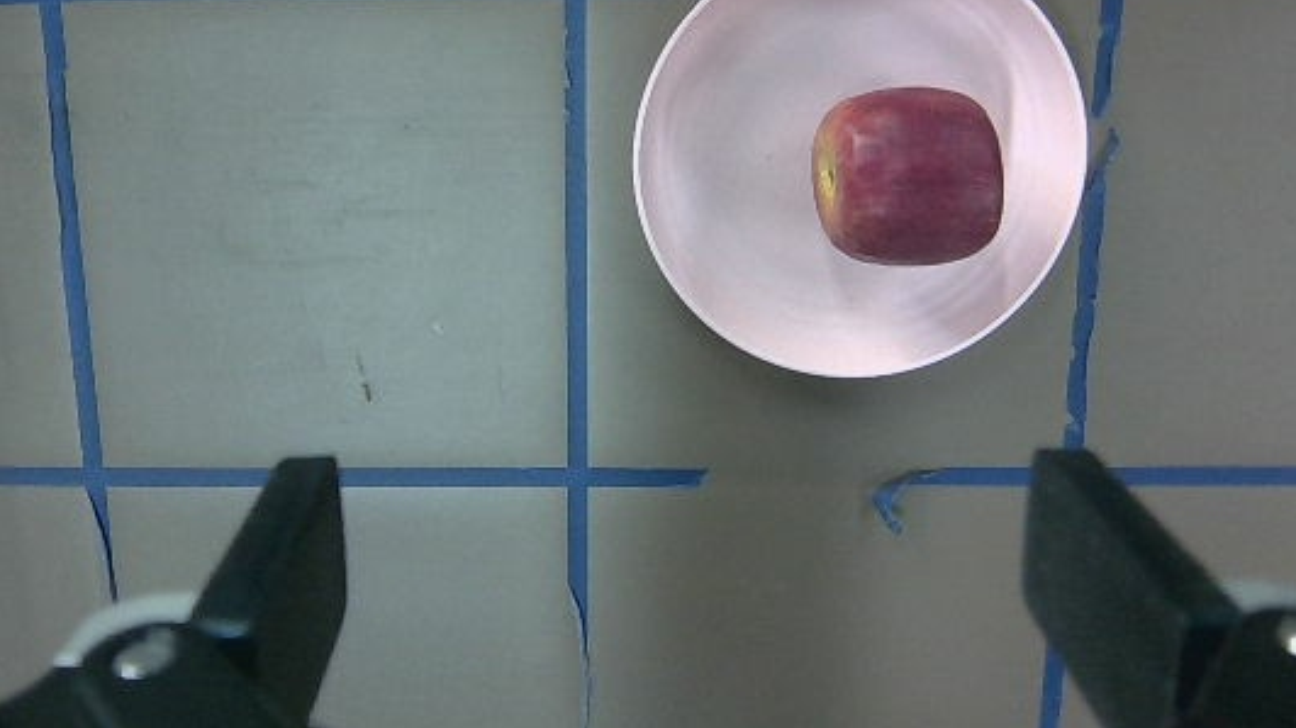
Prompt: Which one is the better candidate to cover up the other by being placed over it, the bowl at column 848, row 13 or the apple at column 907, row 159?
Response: the bowl

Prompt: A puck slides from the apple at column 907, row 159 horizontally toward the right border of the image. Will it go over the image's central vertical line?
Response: no

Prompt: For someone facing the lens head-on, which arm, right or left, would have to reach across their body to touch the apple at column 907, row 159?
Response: right

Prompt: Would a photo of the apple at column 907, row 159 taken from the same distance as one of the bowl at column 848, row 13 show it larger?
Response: no

